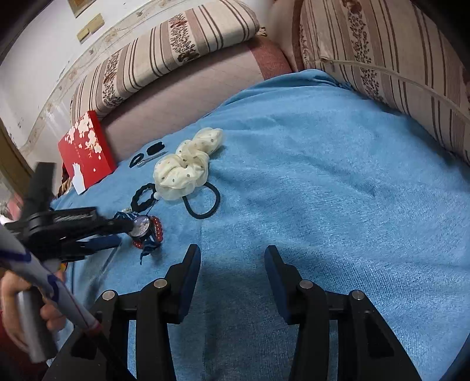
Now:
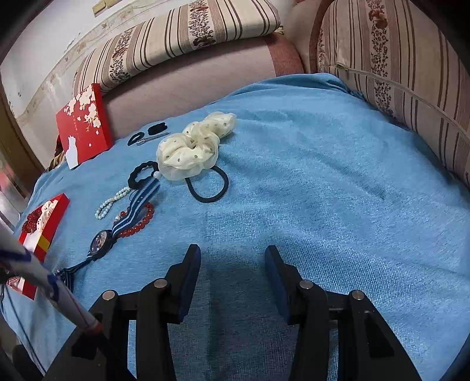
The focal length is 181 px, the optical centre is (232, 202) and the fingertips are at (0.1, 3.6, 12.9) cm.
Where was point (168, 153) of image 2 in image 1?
[163, 174]
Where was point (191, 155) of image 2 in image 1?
[184, 174]
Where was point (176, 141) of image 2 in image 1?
[169, 162]
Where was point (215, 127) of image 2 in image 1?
[202, 145]
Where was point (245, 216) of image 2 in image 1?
[235, 229]
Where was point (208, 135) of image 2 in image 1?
[196, 154]
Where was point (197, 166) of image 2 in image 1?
[191, 185]
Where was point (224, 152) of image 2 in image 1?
[214, 168]
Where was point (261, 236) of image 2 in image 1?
[251, 246]
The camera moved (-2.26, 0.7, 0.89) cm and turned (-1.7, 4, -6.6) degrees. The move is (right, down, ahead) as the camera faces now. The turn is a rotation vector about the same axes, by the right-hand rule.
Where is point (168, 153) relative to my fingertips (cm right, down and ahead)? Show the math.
In image 1: (163, 174)
Lens distortion: small
Corrected for the turn = (163, 174) rotated by (1.7, -4, 6.6) degrees = (152, 159)
Shift in x = 152 - 168 = -16 px
Pixels from centre = 152 - 232 = -80 px
Depth = (focal length * move right - pixels from centre * move ahead) / shift = (181 * (-2.26) - (-80) * 0.89) / (-16) = (-409.06 - (-71.2)) / (-16) = -337.86 / (-16) = 21.1 cm
Right of the camera: about -7.9 cm
Down from the camera: about -6.2 cm
Offset = (right, down, depth) - fingertips = (-7.9, -6.2, 21.1) - (0.1, 3.6, 12.9) = (-8.0, -9.8, 8.2) cm
Would the fingertips close on that exact spot? no
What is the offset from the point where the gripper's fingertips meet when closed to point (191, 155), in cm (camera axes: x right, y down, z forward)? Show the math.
In image 1: (184, 174)
Lens distortion: small
Corrected for the turn = (184, 174) rotated by (1.7, -4, 6.6) degrees = (174, 162)
Shift in x = 174 - 191 = -17 px
Pixels from centre = 174 - 232 = -58 px
Depth = (focal length * move right - pixels from centre * move ahead) / shift = (181 * (-2.26) - (-58) * 0.89) / (-17) = (-409.06 - (-51.62)) / (-17) = -357.44 / (-17) = 21.0 cm
Right of the camera: about -4.9 cm
Down from the camera: about -5.7 cm
Offset = (right, down, depth) - fingertips = (-4.9, -5.7, 21.0) - (0.1, 3.6, 12.9) = (-5.0, -9.3, 8.1) cm
Would the fingertips close on that exact spot? no
